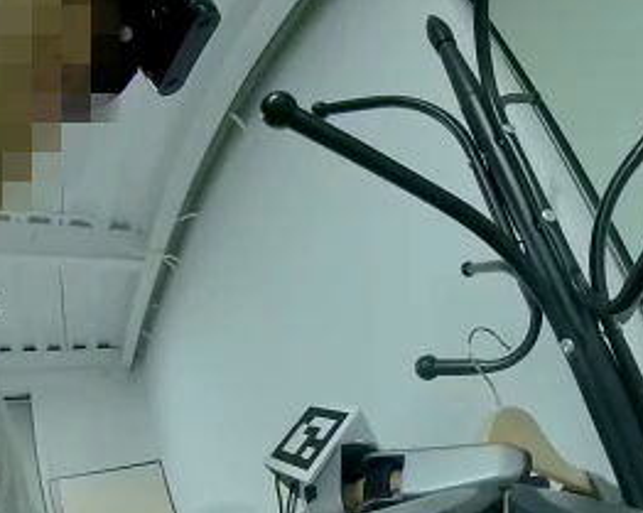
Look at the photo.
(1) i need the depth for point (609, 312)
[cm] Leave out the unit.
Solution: 17.6
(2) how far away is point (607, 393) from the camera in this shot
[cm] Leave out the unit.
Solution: 18.3
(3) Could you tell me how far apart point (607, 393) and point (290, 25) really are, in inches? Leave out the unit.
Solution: 64.8
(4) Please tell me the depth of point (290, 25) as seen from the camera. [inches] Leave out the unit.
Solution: 57.2
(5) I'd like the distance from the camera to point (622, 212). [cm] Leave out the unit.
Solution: 50.1
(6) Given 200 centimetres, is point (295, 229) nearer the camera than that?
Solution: yes
